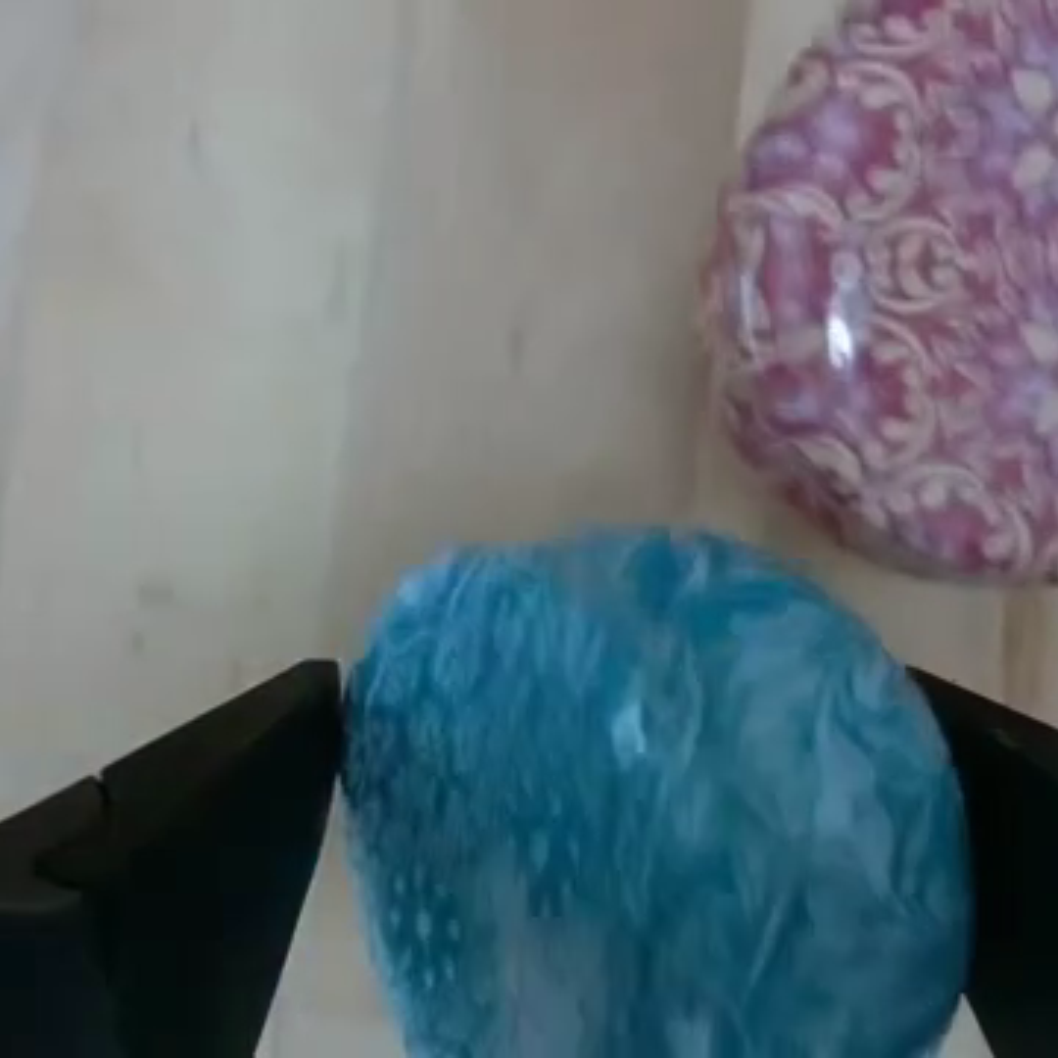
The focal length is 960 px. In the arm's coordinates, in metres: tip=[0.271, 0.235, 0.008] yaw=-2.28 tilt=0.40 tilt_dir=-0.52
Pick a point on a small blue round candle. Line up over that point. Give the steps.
Small blue round candle: pixel (650, 780)
Going straight down, the gripper lands at: (601, 704)
Offset right in the image: about 0.004 m
Offset up in the image: about -0.002 m
Image right, in the arm's axes = (cos(yaw), sin(yaw)) = (cos(-2.28), sin(-2.28)) = (-0.651, -0.759)
Image up, in the arm's axes = (-sin(yaw), cos(yaw)) = (0.759, -0.651)
Move = offset right * image right + offset up * image up = 0.004 * (-0.651, -0.759) + (-0.002) * (0.759, -0.651) = (-0.004, -0.002) m
Goal = tip + move = (0.271, 0.235) + (-0.004, -0.002) = (0.267, 0.233) m
Distance to move = sqrt((-0.004)^2 + (-0.002)^2) = 0.004 m
Lined up before the move (within 0.02 m)? 0.004 < 0.02, so yes
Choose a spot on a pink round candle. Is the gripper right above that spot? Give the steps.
Pink round candle: pixel (1047, 280)
Going straight down, the gripper lands at: (601, 704)
Offset right in the image: about 0.041 m
Offset up in the image: about 0.042 m
Image right, in the arm's axes = (cos(yaw), sin(yaw)) = (cos(-2.28), sin(-2.28)) = (-0.651, -0.759)
Image up, in the arm's axes = (-sin(yaw), cos(yaw)) = (0.759, -0.651)
Move = offset right * image right + offset up * image up = 0.041 * (-0.651, -0.759) + 0.042 * (0.759, -0.651) = (0.005, -0.058) m
Goal = tip + move = (0.271, 0.235) + (0.005, -0.058) = (0.276, 0.177) m
Distance to move = sqrt(0.005^2 + (-0.058)^2) = 0.058 m
Lined up (within 0.02 m)? 0.058 >= 0.02, so no
